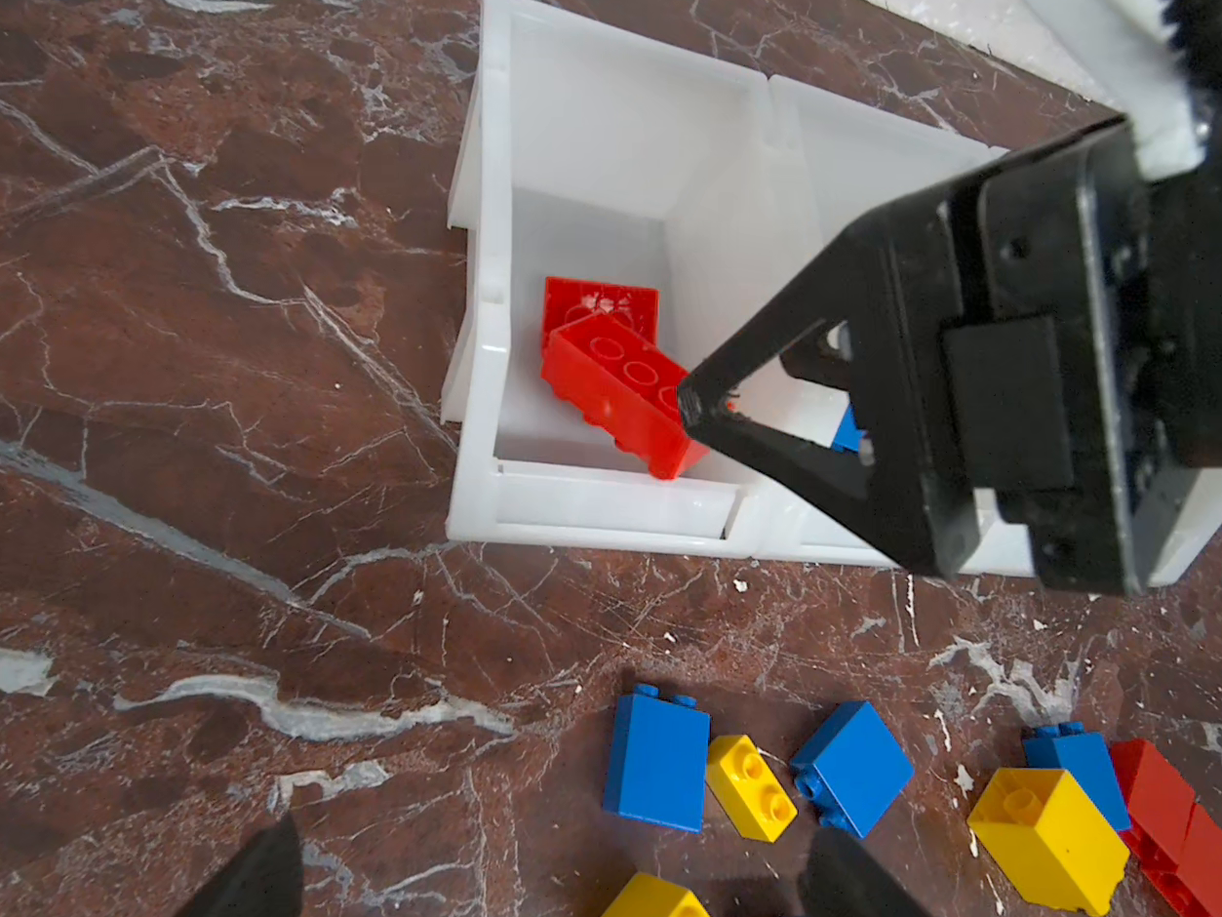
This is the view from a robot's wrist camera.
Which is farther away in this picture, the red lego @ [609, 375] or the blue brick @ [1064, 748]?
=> In terms of distance to the camera, between the red lego @ [609, 375] and the blue brick @ [1064, 748] the larger belongs to the blue brick.
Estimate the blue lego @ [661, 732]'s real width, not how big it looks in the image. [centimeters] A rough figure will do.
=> The real-world width of the blue lego @ [661, 732] is close to 4 cm.
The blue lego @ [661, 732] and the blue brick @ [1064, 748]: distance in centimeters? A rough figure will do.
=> The estimated distance from the blue brick @ [1064, 748] to the blue lego @ [661, 732] is 20 cm.
